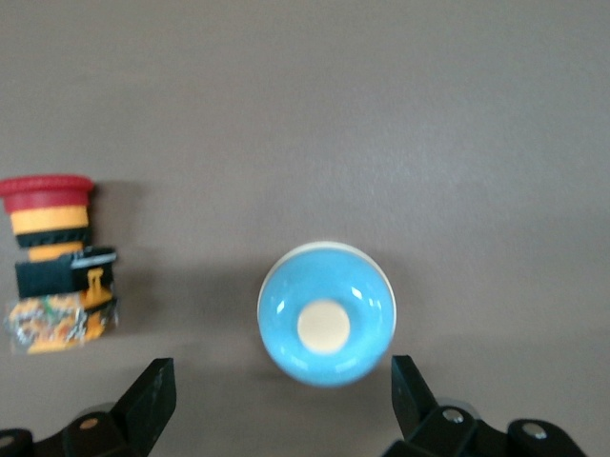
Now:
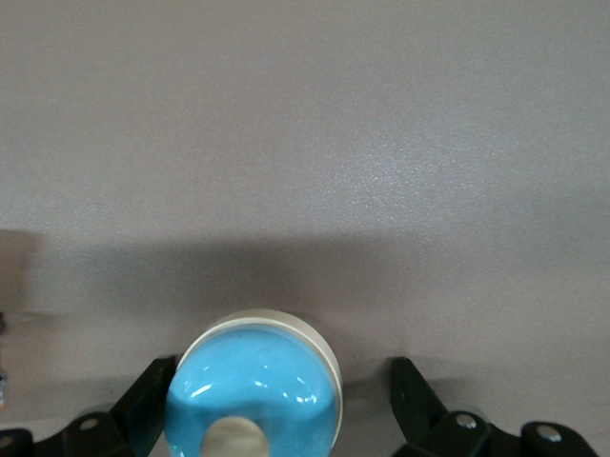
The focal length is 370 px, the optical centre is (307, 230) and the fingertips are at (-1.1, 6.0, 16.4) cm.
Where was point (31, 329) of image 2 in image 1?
[138, 261]
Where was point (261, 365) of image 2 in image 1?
[337, 272]
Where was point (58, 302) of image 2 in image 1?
[160, 238]
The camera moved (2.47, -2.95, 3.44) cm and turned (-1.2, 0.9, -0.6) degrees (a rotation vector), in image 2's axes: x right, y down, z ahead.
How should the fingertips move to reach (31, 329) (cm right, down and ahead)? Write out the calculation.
In image 1: (138, 261)
Lens distortion: small
Without the rotation = (138, 261) rotated by (1.2, -0.9, 0.6) degrees = (131, 252)
Disparity in x = 131 − 31 = 100 px
Pixels from centre = 131 − 307 = -176 px
Depth = (focal length × move right − pixels from centre × move ahead) ÷ disparity = (370 × 2.47 − (-176) × 3.44) ÷ 100 = (913.9 − (-605.44)) ÷ 100 = 1519.34 ÷ 100 = 15.2 cm
Right of the camera ≈ -11.5 cm
Down from the camera ≈ 4.2 cm
Offset = (right, down, depth) − fingertips = (-11.5, 4.2, 15.2) − (-1.1, 6.0, 16.4) = (-10.4, -1.8, -1.2) cm
Between the fingers? no
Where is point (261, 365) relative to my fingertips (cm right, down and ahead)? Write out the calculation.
In image 1: (337, 272)
Lens distortion: small
Without the rotation = (337, 272) rotated by (1.2, -0.9, 0.6) degrees = (331, 264)
Disparity in y = 264 − 365 = -101 px
Pixels from centre = 264 − 230 = 34 px
Depth = (focal length × move down − pixels from centre × move ahead) ÷ disparity = (370 × (-2.95) − 34 × 3.44) ÷ (-101) = (-1091.5 − 116.96) ÷ (-101) = -1208.46 ÷ (-101) = 12.0 cm
Right of the camera = (x − centre x) × depth ÷ focal length = (261 − 307) × 12.0 ÷ 370 = -1.5 cm
Down from the camera = (y − centre y) × depth ÷ focal length = (365 − 230) × 12.0 ÷ 370 = 4.4 cm
Offset = (right, down, depth) − fingertips = (-1.5, 4.4, 12.0) − (-1.1, 6.0, 16.4) = (-0.4, -1.6, -4.4) cm
Between the fingers? no
